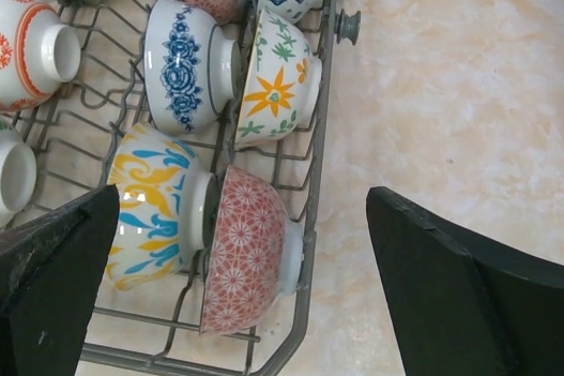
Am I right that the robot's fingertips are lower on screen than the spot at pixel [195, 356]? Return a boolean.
false
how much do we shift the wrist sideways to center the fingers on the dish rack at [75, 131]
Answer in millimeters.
167 mm left
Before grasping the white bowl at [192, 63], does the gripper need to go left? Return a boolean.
true
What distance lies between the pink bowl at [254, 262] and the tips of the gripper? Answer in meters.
0.115 m
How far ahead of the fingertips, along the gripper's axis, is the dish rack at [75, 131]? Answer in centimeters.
18.5 cm
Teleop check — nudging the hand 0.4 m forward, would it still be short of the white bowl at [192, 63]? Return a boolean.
false
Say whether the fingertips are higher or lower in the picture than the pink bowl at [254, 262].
higher
